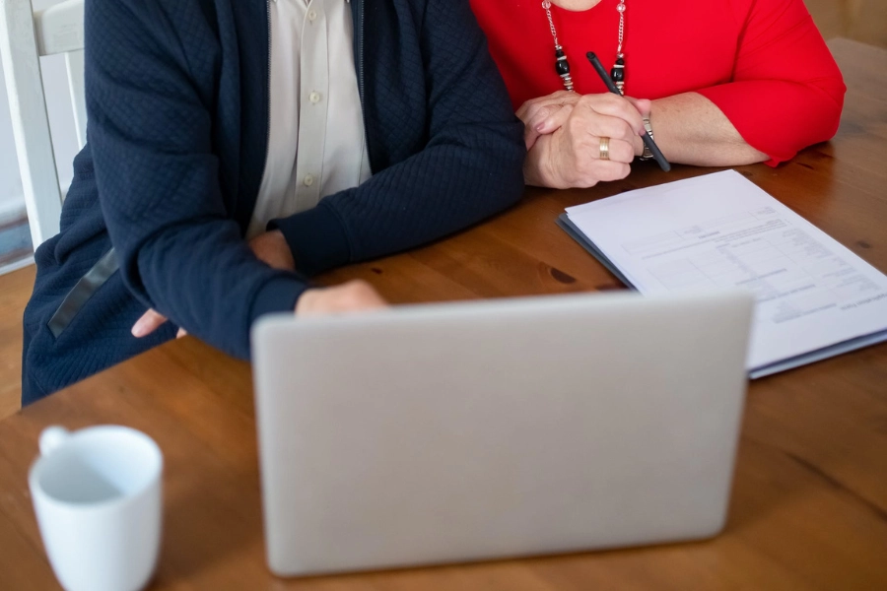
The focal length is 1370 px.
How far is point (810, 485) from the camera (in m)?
0.96
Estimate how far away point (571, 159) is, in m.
1.26
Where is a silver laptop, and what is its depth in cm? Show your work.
Position in the image: (497, 426)
Edges: (260, 454), (741, 399)
Size in the image = sqrt((741 - 260)**2 + (454 - 399)**2) = 484 px
Physical size ~ 29.9 cm
Distance from the camera = focal length * physical size / size in the image = 1370 * 29.9 / 484 = 84.6 cm
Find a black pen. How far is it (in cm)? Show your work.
Position in the image: (616, 92)
Edges: (588, 52), (668, 170)
Size in the image = sqrt((668 - 588)**2 + (170 - 52)**2) = 143 px
Physical size ~ 13.5 cm
Distance from the camera = focal length * physical size / size in the image = 1370 * 13.5 / 143 = 129.3 cm
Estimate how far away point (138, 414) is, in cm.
98.6
